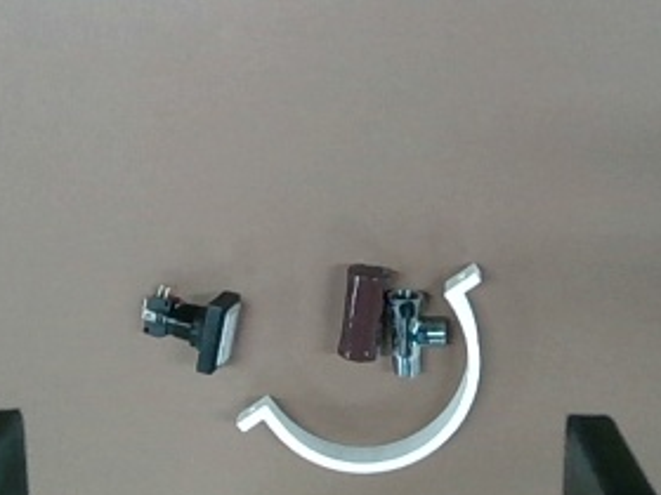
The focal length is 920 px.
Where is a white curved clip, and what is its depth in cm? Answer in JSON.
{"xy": [348, 458], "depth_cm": 64.3}
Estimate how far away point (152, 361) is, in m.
0.65
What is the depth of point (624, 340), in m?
0.63
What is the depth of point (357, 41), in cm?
61.8
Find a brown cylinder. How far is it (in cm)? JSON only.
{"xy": [369, 276], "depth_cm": 61.7}
